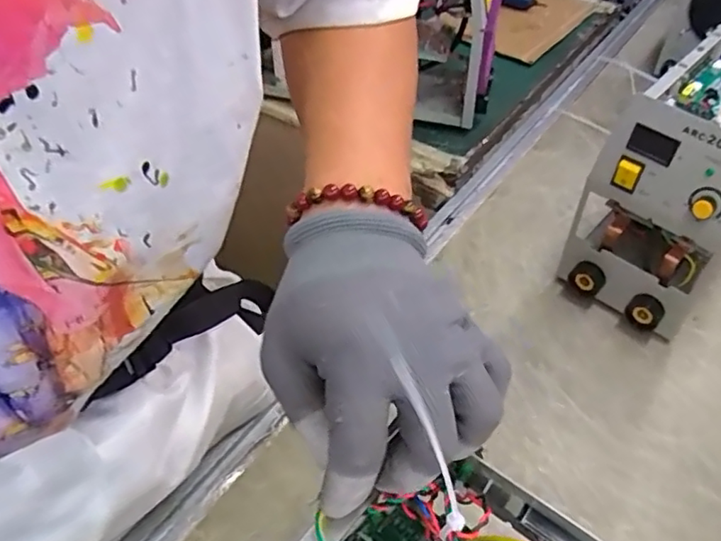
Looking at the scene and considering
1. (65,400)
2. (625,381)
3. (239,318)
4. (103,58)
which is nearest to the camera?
(103,58)

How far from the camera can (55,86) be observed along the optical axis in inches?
8.80

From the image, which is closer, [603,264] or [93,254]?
[93,254]

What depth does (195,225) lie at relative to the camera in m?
0.31

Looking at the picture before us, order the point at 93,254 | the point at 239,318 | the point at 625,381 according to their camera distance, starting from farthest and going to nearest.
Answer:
the point at 625,381
the point at 239,318
the point at 93,254

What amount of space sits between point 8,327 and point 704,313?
2.151ft

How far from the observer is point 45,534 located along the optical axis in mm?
399

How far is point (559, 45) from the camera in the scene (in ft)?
3.53

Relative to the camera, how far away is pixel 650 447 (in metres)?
0.51

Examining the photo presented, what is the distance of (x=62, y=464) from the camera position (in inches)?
15.26

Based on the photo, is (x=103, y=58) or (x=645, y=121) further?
(x=645, y=121)

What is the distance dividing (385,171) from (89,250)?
0.460 feet

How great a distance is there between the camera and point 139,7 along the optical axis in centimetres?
23.5

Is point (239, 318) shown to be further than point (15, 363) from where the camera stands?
Yes

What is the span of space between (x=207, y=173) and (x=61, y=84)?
3.20 inches

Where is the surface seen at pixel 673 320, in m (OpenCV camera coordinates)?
(0.338, 0.053, 0.566)

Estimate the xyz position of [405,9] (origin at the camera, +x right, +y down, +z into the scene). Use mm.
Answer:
(30, -155, 350)

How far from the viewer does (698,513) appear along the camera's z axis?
0.45 meters

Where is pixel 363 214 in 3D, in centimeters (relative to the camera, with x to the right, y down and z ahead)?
(0.4, -2.6, 28.1)

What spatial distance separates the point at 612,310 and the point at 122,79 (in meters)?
0.54

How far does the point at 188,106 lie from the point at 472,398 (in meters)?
0.17

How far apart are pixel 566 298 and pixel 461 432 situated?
0.46 meters

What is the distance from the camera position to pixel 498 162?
0.85 m
